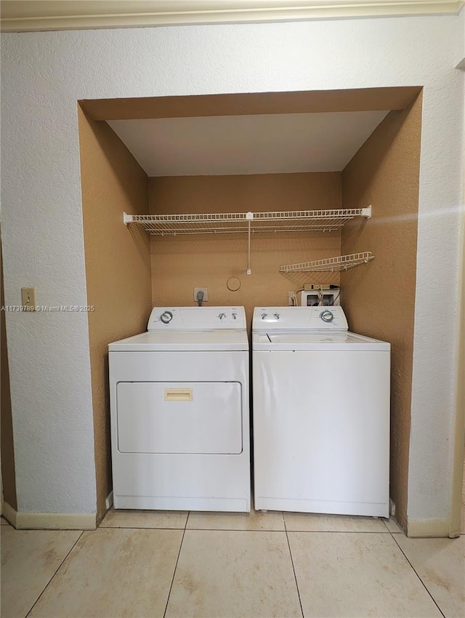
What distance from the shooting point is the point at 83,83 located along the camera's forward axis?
1112 mm

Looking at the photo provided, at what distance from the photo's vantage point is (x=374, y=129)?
145 centimetres

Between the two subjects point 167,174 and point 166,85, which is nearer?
point 166,85

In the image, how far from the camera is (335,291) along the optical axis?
1963mm

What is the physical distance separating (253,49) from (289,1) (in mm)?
196

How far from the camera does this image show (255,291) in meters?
2.03

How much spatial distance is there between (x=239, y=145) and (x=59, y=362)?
160 cm

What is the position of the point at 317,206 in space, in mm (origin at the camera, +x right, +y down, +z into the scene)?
(657, -792, 1968)

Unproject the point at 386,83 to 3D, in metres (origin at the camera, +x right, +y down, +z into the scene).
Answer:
(0.65, -0.95, 1.07)

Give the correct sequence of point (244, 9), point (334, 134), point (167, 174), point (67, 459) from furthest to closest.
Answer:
point (167, 174) → point (334, 134) → point (67, 459) → point (244, 9)

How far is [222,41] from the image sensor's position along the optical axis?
107 centimetres

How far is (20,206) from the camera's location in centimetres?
115

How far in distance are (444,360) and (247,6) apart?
1.70 m

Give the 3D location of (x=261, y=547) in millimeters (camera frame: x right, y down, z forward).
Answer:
(129, 1040, 1108)

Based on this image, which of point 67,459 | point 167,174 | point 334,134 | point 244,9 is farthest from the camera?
point 167,174

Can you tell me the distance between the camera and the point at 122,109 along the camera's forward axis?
1165mm

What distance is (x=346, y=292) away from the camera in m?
1.89

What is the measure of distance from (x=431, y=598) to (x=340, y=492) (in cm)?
40

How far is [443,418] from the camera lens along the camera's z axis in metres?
1.15

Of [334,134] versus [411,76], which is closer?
[411,76]

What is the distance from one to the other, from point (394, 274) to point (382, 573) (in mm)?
1270

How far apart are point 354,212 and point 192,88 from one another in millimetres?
1172

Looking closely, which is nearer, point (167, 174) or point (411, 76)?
point (411, 76)
